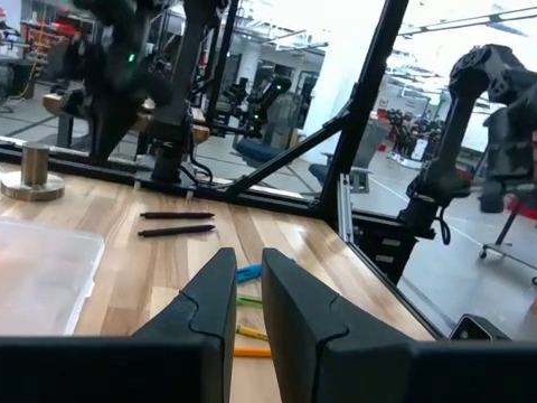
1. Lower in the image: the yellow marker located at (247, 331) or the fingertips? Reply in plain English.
The yellow marker located at (247, 331) is lower in the image.
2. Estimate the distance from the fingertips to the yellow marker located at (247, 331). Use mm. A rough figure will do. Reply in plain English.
The straight-line distance between the gripper tips and the yellow marker located at (247, 331) is 301 mm.
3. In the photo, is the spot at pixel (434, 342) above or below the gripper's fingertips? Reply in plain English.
The spot at pixel (434, 342) appears below the gripper's fingertips in the photo.
